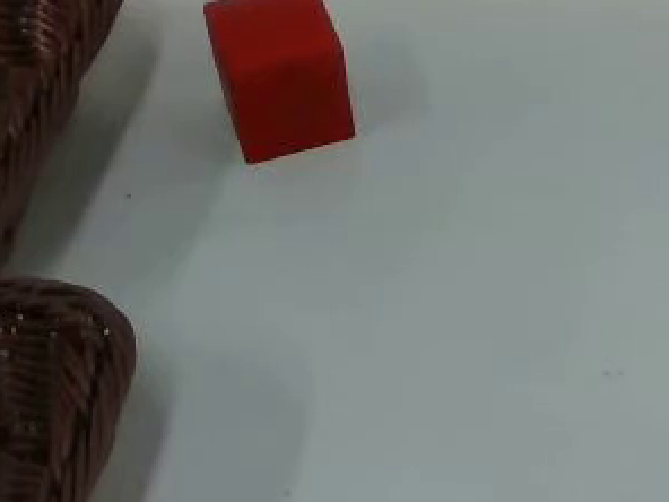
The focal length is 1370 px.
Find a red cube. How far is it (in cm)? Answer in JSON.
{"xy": [279, 71], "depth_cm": 55.2}
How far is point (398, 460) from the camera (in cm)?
47.7
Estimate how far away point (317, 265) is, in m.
0.542
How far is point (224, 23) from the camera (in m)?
0.567
